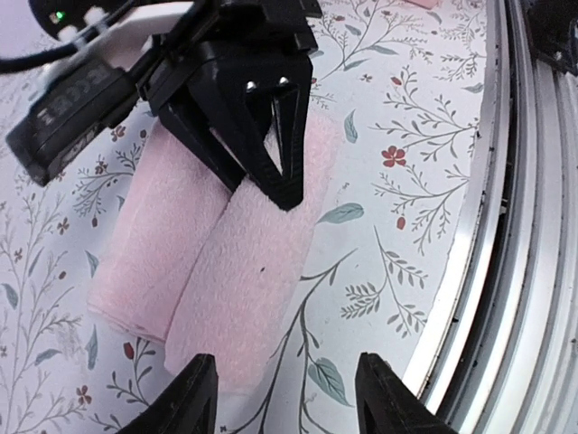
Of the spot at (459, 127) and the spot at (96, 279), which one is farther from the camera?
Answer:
The spot at (459, 127).
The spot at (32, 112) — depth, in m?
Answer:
0.074 m.
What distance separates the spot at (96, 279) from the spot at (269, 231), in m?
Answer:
0.133 m.
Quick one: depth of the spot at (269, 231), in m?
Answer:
0.142 m.
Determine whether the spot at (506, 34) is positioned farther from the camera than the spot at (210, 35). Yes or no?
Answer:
Yes.
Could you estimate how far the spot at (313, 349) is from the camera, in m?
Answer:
0.159 m.
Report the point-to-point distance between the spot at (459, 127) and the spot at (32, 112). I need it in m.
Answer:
0.259 m.
